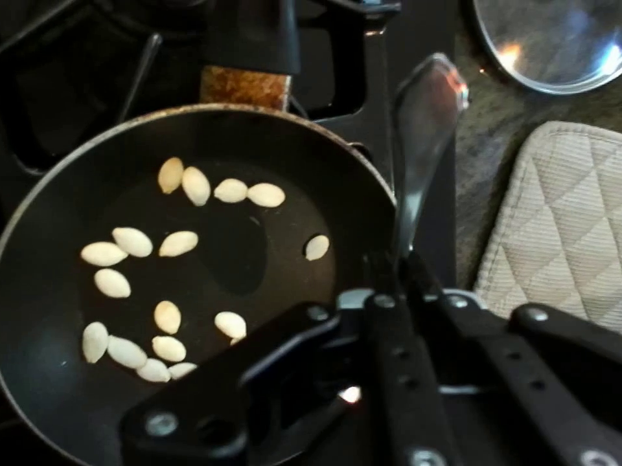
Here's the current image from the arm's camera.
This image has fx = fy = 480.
What's the z-distance of the point at (75,233) from the camera? I need it in centimeters. -> 22.0 centimeters
What's the z-distance of the spoon at pixel (426,120) from the camera? I need it in centimeters. -> 14.1 centimeters
What's the z-distance of the point at (271,126) from the camera? I need it in centimeters. -> 21.8 centimeters
What's the z-distance of the point at (520,353) from the camera? I need it in centimeters. -> 9.8 centimeters
What's the z-distance of the point at (62,298) from the camera? I need it in centimeters. -> 22.8 centimeters
What's the z-distance of the point at (91,358) from the camera? I need it in centimeters. -> 24.5 centimeters
